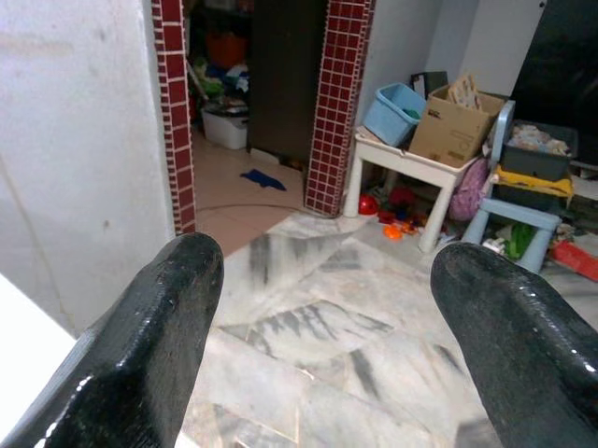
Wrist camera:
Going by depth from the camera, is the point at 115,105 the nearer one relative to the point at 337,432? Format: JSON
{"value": true}
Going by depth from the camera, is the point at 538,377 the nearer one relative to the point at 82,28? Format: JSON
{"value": true}
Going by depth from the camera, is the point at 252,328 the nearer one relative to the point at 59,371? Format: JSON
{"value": false}
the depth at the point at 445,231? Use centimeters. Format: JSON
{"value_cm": 175.7}
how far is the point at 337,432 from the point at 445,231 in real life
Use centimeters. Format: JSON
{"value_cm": 110.5}
